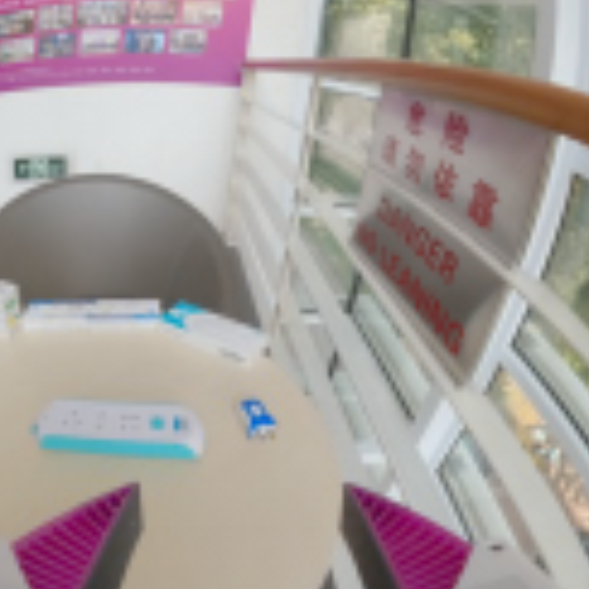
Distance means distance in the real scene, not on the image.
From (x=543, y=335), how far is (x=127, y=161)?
2271 millimetres

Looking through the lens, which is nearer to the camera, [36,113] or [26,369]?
[26,369]

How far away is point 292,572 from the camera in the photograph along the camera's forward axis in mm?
340

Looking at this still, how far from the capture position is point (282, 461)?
18.06 inches

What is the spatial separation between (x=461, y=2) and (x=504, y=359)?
1.858m

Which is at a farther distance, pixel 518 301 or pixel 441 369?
pixel 518 301

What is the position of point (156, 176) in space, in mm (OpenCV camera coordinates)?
(-759, -684, 2241)

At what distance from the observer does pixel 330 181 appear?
2.801 metres

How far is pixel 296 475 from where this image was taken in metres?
0.445

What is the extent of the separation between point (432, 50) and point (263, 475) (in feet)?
8.124

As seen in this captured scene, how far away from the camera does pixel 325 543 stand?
37.5 cm

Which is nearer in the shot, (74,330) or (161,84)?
(74,330)

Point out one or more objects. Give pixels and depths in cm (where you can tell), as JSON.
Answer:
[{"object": "white power strip", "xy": [127, 427], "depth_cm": 42.1}, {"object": "round beige table", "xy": [45, 518]}, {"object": "small white charger", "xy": [258, 412], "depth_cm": 49.2}]

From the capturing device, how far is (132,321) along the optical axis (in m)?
0.618

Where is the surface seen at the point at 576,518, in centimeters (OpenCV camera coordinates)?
(114.6, 82.3, 117.7)

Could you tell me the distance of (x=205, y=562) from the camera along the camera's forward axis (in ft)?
1.090

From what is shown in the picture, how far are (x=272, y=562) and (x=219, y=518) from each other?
0.072 metres

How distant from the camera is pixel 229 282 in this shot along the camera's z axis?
1183 mm
